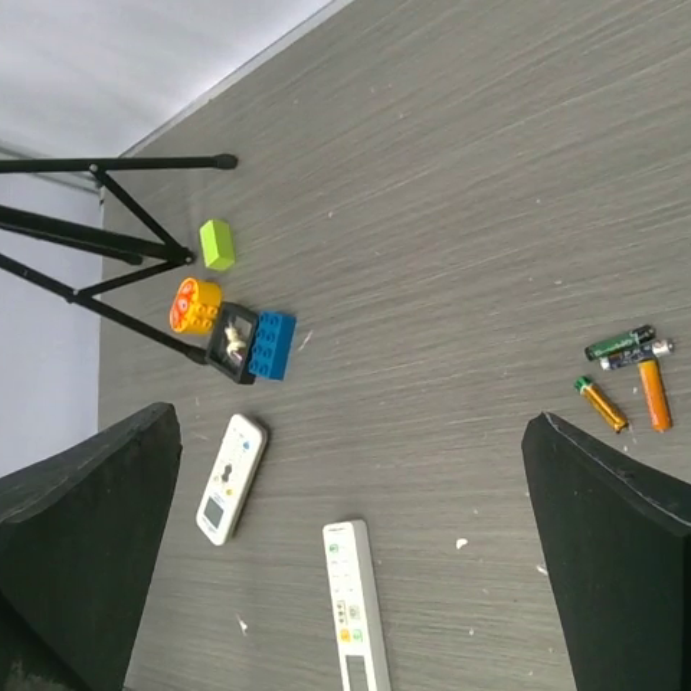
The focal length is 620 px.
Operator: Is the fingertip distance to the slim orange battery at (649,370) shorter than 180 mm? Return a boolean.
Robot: False
